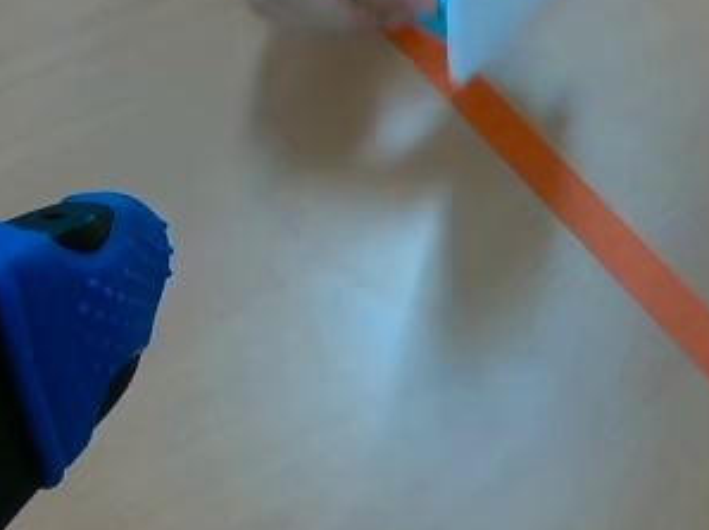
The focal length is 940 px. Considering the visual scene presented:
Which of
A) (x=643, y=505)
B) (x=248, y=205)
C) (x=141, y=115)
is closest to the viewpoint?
(x=643, y=505)

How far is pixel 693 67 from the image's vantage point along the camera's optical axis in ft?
1.301

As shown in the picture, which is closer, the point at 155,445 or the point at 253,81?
the point at 155,445

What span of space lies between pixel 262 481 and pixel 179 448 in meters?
0.031

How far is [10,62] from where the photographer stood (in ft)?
1.373

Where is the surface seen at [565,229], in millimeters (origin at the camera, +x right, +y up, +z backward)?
(81, 14, -355)

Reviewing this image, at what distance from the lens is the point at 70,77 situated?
41.2 centimetres

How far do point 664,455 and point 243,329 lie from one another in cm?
15.2

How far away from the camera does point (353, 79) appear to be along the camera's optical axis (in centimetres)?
40.2

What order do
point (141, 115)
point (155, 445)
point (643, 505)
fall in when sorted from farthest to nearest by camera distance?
point (141, 115) > point (155, 445) > point (643, 505)

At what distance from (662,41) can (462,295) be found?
162 millimetres

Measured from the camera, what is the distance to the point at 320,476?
0.312 m

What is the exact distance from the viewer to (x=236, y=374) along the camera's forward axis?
33.4 centimetres

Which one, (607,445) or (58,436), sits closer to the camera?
(58,436)

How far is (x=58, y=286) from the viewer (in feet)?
0.308

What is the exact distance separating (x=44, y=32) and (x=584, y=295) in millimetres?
266

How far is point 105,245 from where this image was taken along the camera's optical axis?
10.0 centimetres

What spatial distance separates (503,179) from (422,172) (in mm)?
33

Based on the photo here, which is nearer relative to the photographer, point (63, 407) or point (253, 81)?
point (63, 407)

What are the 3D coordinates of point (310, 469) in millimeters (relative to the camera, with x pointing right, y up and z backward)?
(-14, -66, -313)

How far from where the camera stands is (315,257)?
35.6 centimetres

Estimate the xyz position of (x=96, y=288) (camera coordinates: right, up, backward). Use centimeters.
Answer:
(-2.6, -0.2, -10.0)

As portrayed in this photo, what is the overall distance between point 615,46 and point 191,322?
8.60 inches
